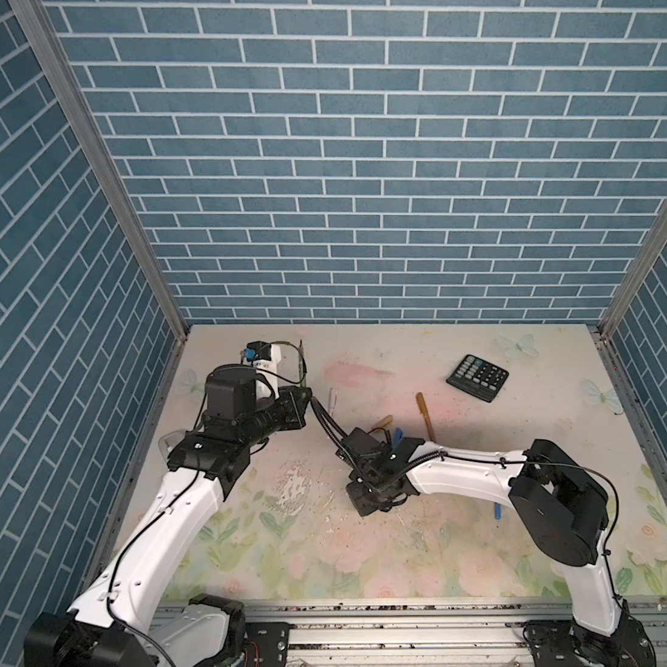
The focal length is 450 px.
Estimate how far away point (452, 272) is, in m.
1.131
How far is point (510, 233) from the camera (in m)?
1.050
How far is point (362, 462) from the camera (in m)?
0.724
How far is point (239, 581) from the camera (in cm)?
82.3
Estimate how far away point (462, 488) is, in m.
0.599
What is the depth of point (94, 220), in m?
0.906
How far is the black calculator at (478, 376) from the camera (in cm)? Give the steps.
Edge pixels: (456, 365), (500, 388)
Actual span: about 12.1 cm
Apparent span = sqrt((500 - 456)^2 + (388 - 365)^2) = 50 px
Depth = focal length * actual span / apparent span = 450 * 12.1 / 50 = 108.9 cm
